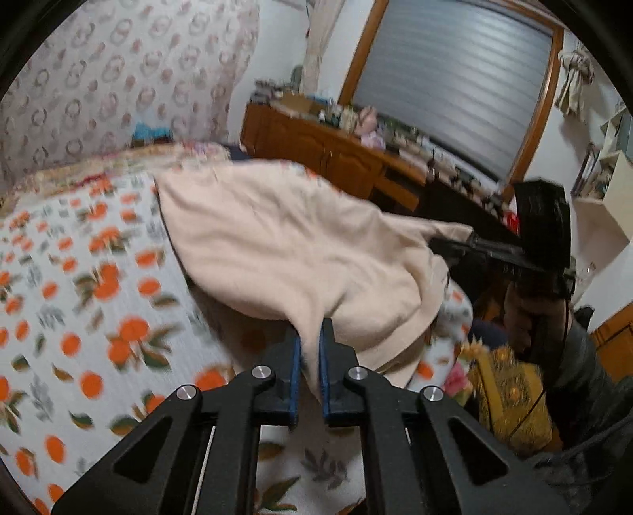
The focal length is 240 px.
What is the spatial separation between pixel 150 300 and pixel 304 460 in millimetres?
174

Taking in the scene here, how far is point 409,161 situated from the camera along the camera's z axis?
141.0 centimetres

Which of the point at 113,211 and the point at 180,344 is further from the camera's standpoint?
the point at 113,211

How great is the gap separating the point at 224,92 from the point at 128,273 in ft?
6.898

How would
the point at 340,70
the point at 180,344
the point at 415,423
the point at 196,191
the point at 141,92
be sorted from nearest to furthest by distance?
the point at 415,423 < the point at 180,344 < the point at 196,191 < the point at 141,92 < the point at 340,70

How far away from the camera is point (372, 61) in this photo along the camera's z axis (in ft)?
4.536

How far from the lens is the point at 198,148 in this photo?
116.9 cm

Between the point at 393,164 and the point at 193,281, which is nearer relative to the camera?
the point at 193,281

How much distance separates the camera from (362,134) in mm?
1461

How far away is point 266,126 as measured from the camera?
1.752 m

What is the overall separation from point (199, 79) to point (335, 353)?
2.174 meters

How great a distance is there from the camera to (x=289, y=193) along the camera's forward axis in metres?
0.311

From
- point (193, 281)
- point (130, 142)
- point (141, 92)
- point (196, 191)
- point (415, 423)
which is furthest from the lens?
point (130, 142)

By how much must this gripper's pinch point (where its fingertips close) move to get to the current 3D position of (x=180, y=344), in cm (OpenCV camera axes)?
(-10.2, 2.6, 3.4)

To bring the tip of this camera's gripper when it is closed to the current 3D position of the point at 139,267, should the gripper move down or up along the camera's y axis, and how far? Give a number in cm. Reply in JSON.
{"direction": "up", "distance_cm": 3.3}

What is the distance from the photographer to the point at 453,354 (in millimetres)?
244

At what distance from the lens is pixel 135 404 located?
0.115m

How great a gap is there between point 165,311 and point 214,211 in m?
0.126

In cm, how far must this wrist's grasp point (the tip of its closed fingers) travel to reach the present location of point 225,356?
8.6

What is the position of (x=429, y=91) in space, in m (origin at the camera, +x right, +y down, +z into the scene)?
(0.813, -1.202, 1.220)

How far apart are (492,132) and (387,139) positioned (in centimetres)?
74.2

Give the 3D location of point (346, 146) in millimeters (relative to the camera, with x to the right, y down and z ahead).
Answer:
(208, -710, 1321)

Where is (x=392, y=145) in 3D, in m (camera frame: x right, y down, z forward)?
(0.552, -0.821, 1.460)

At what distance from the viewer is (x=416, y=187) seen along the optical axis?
117.5cm

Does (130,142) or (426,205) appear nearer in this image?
(426,205)

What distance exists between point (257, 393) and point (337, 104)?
6.870 feet

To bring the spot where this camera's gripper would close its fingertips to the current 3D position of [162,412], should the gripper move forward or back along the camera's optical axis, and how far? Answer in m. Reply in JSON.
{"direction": "back", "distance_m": 0.074}
